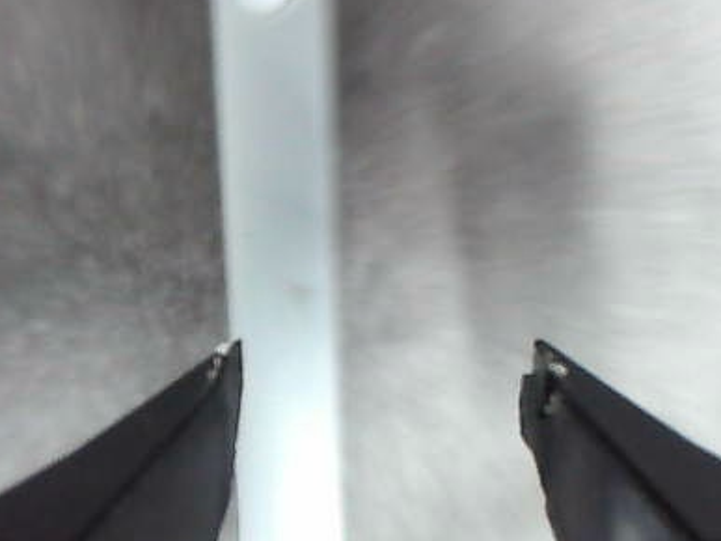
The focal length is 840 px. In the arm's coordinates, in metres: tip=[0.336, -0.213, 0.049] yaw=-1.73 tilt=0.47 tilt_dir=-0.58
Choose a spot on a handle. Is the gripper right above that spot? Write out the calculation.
Handle: pixel (276, 219)
Spot straight below the gripper: (349, 370)
Offset right in the image ≈ -0.016 m
Offset up in the image ≈ 0.029 m
Image right, in the arm's axes = (cos(yaw), sin(yaw)) = (cos(-1.73), sin(-1.73)) = (-0.159, -0.987)
Image up, in the arm's axes = (-sin(yaw), cos(yaw)) = (0.987, -0.159)
Move = offset right × image right + offset up × image up = -0.016 × (-0.159, -0.987) + 0.029 × (0.987, -0.159) = (0.031, 0.011) m
Target = tip + move = (0.336, -0.213) + (0.031, 0.011) = (0.367, -0.202) m
Distance to move = √(0.031² + 0.011²) = 0.033 m
Lined up (within 0.02 m)? 0.033 ≥ 0.02, so no
